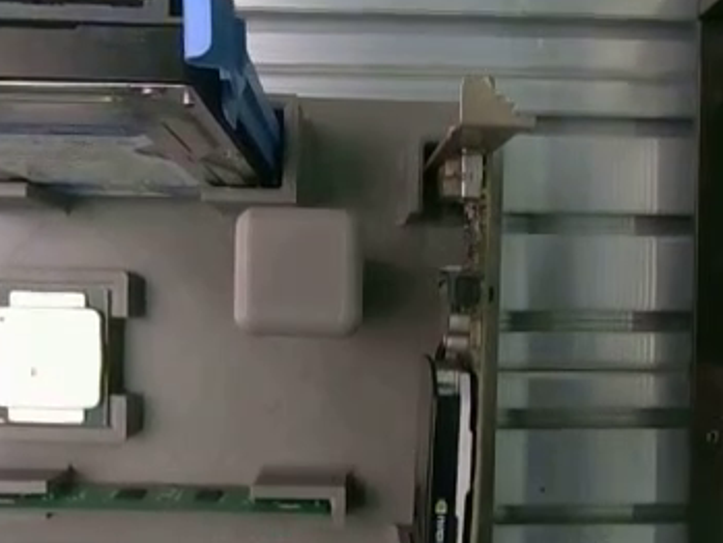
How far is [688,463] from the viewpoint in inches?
12.74

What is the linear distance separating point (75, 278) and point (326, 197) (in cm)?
10.1

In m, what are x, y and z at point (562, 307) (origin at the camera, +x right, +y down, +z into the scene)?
(0.082, 0.015, 0.331)

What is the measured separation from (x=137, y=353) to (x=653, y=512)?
21.9 centimetres

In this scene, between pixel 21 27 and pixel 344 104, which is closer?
pixel 21 27

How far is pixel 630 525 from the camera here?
12.79 inches

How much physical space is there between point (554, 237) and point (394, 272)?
6.7cm

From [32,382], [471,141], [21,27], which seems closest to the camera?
[21,27]

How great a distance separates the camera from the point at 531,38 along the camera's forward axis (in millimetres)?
336

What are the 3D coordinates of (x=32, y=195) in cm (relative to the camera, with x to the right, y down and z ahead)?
(-11.6, -2.6, 29.5)

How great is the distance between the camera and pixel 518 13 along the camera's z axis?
1.104 feet

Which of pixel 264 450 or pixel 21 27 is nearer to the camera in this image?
pixel 21 27

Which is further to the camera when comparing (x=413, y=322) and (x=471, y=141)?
(x=413, y=322)

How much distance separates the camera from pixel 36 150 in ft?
0.794

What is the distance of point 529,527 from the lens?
12.82 inches

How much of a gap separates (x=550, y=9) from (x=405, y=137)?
80 millimetres

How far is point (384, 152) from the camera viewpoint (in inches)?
12.91

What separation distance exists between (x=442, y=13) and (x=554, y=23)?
0.046 metres

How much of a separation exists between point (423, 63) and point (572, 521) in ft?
0.645

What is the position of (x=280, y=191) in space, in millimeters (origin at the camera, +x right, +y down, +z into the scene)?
(-28, -27, 288)

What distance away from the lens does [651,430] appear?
32.7 centimetres

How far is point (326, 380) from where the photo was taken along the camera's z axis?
1.064ft

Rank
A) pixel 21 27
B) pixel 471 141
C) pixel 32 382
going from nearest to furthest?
1. pixel 21 27
2. pixel 471 141
3. pixel 32 382
